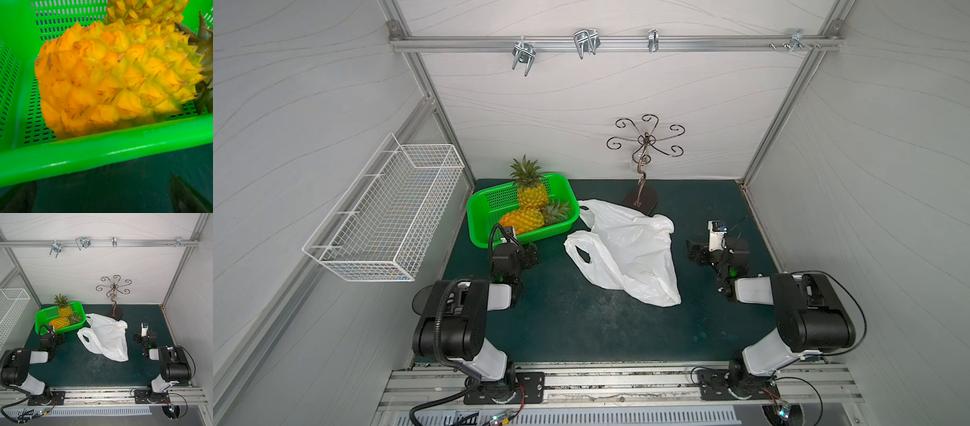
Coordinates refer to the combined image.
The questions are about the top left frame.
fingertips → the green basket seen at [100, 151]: 0.034 metres.
